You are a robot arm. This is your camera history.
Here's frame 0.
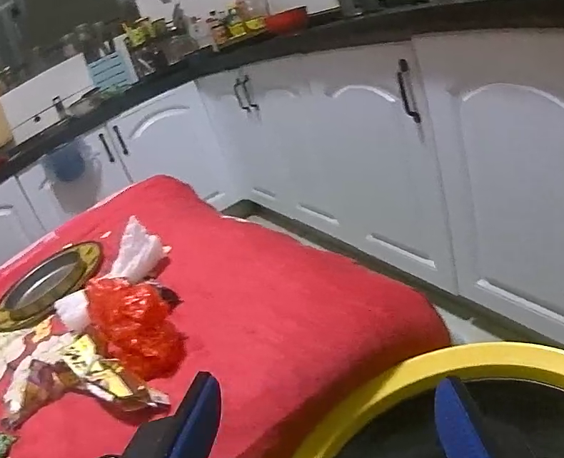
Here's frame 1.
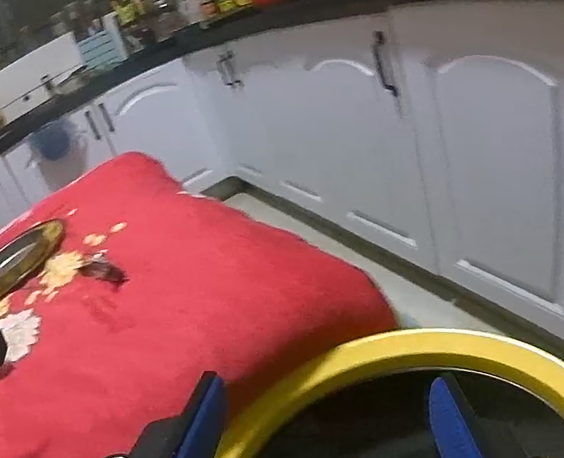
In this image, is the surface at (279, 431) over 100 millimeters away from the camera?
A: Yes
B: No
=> A
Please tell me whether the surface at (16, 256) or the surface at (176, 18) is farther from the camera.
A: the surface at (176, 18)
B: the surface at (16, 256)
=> A
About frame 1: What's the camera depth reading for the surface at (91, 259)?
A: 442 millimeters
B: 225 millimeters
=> A
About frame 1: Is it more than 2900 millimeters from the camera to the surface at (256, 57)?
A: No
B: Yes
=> A
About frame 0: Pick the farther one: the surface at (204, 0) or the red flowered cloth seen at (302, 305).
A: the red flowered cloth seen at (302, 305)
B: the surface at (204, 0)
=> B
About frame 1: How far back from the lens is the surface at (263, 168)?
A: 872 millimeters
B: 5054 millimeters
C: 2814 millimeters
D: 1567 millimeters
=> D
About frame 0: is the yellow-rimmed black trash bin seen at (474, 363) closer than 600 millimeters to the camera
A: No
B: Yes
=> B
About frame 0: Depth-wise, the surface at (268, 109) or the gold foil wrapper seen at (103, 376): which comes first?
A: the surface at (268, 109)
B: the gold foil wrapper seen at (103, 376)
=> B
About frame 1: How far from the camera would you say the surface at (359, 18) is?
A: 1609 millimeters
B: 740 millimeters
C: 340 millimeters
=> B
